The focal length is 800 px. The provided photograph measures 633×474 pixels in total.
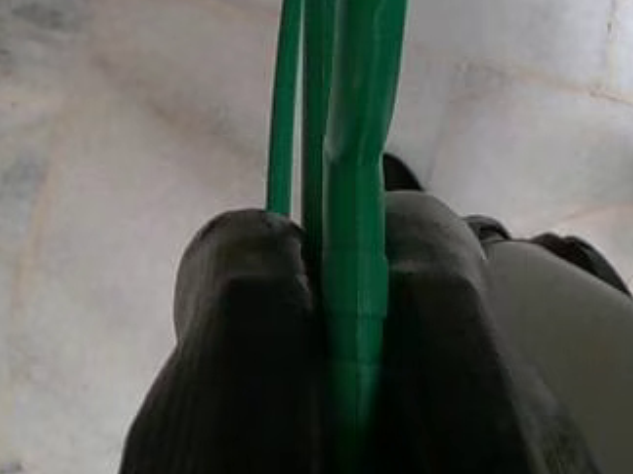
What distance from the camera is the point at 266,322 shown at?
0.211ft

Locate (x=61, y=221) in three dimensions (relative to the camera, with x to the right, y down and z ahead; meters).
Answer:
(-0.206, -0.013, 0.627)

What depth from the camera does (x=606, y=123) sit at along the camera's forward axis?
2.013 ft

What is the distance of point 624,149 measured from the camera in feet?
2.023

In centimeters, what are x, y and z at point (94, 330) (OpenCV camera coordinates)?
(-18.2, 7.6, 64.1)

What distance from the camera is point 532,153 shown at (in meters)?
0.616

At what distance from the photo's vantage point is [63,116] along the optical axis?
61.2 centimetres

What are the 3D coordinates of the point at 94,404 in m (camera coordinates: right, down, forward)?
(-0.184, 0.139, 0.652)

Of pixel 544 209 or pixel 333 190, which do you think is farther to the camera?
pixel 544 209

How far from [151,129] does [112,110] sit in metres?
0.035

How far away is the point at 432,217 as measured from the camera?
0.258 feet

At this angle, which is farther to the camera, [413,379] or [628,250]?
[628,250]

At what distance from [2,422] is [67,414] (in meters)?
0.057

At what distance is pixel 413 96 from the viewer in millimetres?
608

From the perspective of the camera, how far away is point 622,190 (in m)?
0.621

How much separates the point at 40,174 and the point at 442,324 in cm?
60.6

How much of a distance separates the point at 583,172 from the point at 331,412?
23.49 inches

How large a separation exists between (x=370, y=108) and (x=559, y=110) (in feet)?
1.904

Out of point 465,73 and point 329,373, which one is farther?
point 465,73

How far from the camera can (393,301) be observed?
0.067m
